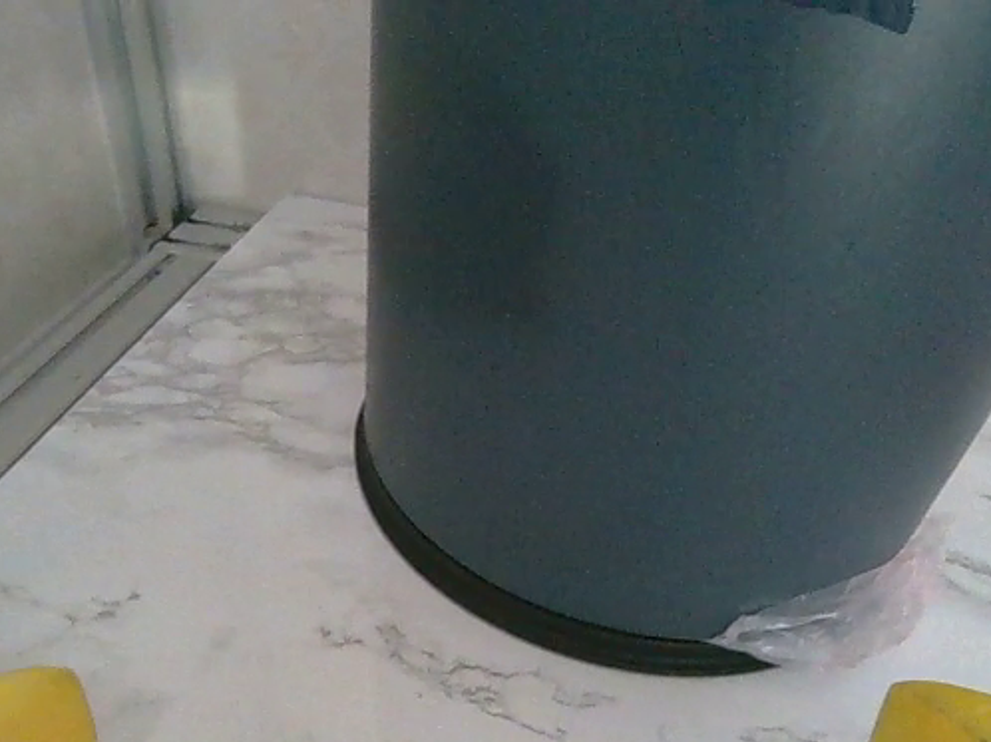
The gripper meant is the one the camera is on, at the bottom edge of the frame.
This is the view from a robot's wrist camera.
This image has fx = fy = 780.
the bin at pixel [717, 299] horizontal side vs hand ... right
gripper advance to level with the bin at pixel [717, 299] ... 3.9 inches
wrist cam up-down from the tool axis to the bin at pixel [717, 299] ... up: 0.9 inches
